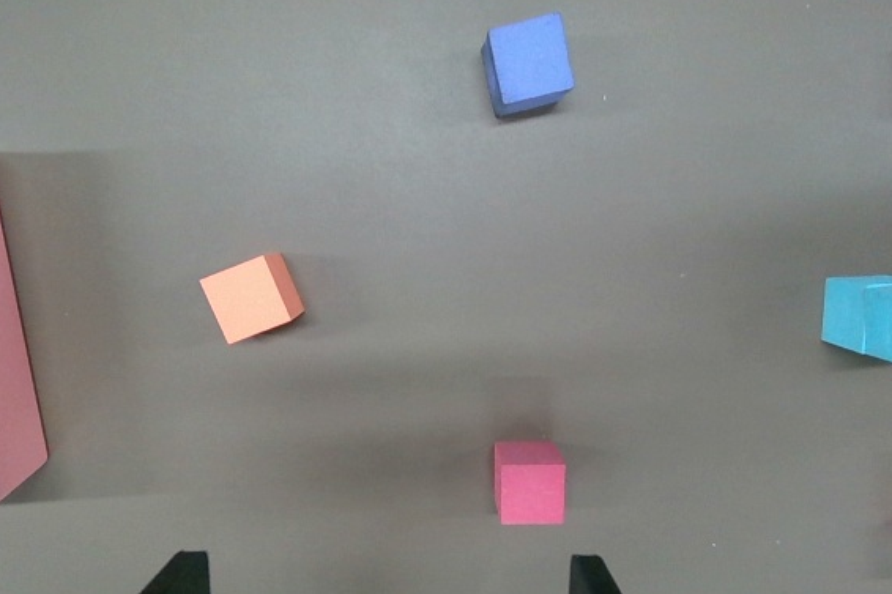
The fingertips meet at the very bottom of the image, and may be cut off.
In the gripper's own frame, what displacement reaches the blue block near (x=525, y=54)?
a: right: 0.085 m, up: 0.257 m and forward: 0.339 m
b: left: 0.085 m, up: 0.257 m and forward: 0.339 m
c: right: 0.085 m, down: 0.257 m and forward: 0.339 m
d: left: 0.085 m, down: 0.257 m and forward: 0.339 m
a: right: 0.085 m, up: 0.257 m and forward: 0.339 m
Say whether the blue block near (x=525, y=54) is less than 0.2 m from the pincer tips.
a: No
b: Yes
a: No
